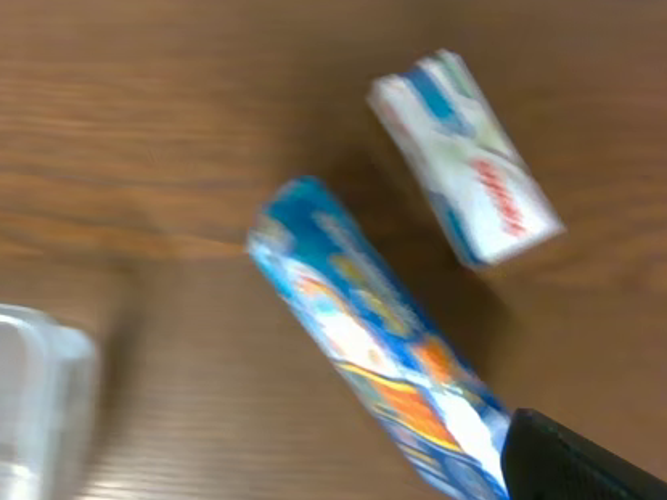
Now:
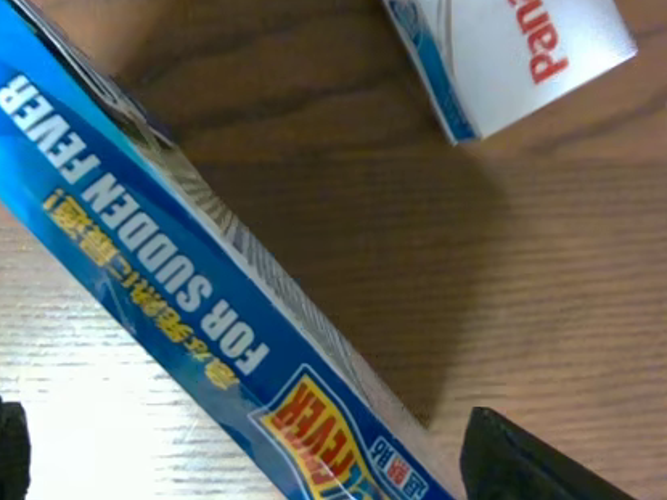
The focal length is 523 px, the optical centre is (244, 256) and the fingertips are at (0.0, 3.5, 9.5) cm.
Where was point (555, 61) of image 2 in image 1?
[522, 227]
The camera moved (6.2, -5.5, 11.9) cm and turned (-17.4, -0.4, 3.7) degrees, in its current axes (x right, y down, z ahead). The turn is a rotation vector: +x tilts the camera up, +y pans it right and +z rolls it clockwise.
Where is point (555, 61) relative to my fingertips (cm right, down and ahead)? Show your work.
Same point in image 1: (522, 227)
Lens distortion: small
Corrected for the turn = (522, 227) rotated by (17.4, 0.4, -3.7) degrees = (539, 39)
Shift in y = 39 - 61 = -22 px
Pixels from centre = 39 - 256 = -217 px
Depth = (focal length * move down - pixels from centre * move ahead) / shift = (523 * (-5.5) - (-217) * 11.9) / (-22) = (-2876.5 - (-2582.3)) / (-22) = -294.2 / (-22) = 13.4 cm
Right of the camera = (x - centre x) * depth / focal length = (555 - 244) * 13.4 / 523 = 8.0 cm
Down from the camera = (y - centre y) * depth / focal length = (61 - 256) * 13.4 / 523 = -5.0 cm
From the fingertips = (right, down, depth) - fingertips = (8.0, -5.0, 13.4) - (0.0, 3.5, 9.5) = (8.0, -8.5, 3.9) cm
Between the fingers? no
